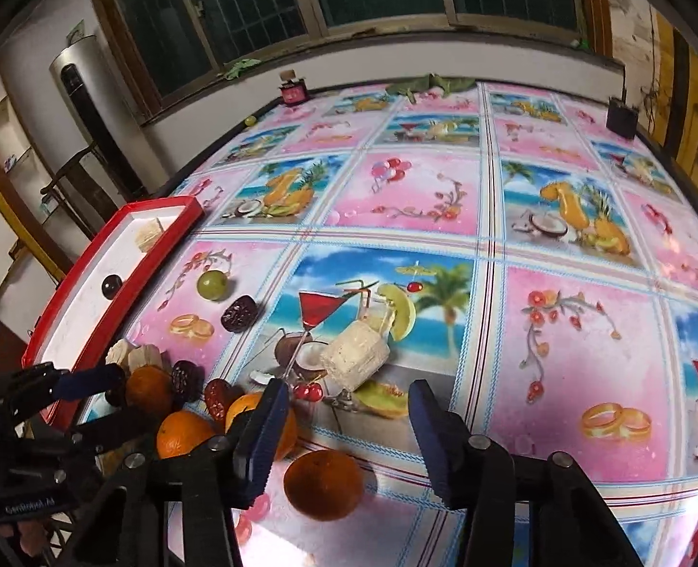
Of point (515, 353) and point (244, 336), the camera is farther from point (244, 336).
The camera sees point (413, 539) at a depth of 3.6 inches.
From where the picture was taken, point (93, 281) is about 12.0 inches away.
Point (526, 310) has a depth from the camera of 6.1 inches.
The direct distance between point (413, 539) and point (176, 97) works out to 89.4 inches.
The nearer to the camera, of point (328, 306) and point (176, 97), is point (328, 306).
